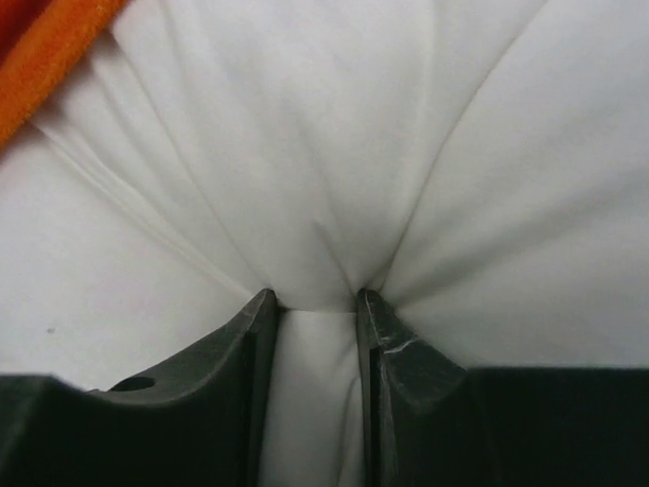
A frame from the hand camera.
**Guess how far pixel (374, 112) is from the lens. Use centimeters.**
12.9

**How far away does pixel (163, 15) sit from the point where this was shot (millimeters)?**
141

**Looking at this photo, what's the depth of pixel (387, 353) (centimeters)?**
9.0

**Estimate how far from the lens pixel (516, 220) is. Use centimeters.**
11.8

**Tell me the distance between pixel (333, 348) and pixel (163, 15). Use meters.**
0.112

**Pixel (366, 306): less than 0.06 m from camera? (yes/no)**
no

